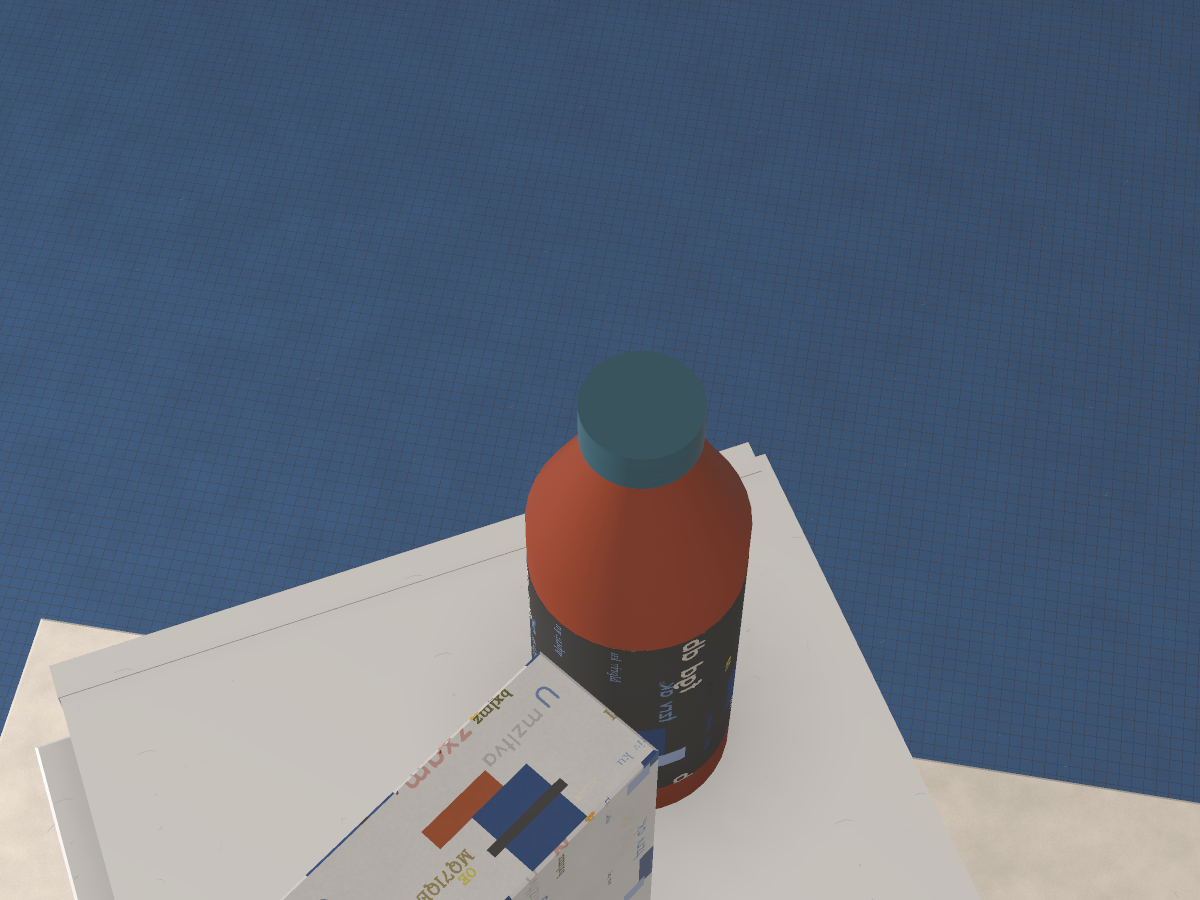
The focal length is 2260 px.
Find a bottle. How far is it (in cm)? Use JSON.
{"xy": [644, 562], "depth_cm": 54.0}
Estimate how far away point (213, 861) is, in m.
0.644
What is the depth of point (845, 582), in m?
2.329
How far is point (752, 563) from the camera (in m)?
0.695
